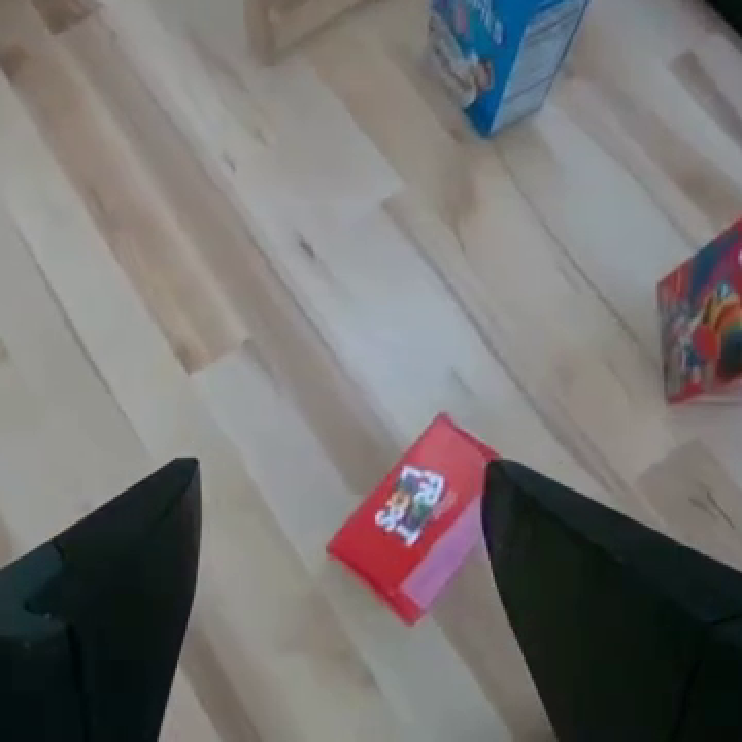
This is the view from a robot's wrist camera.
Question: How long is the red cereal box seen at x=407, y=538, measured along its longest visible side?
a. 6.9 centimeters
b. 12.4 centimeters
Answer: a

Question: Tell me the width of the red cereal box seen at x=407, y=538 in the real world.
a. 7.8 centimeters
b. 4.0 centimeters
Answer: b

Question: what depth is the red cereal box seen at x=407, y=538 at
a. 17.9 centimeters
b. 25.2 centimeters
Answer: b

